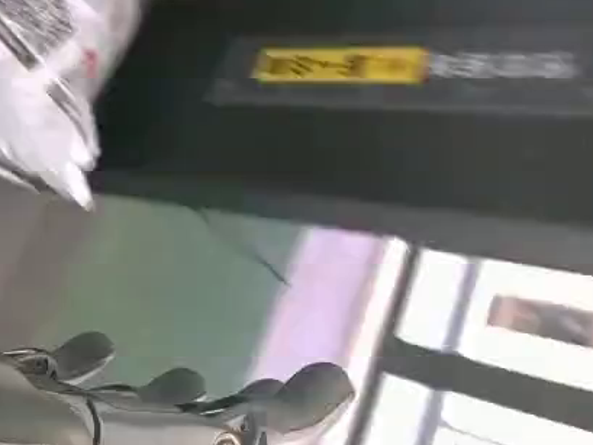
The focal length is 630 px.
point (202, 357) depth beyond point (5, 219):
23cm
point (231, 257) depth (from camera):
59cm
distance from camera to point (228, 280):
59cm
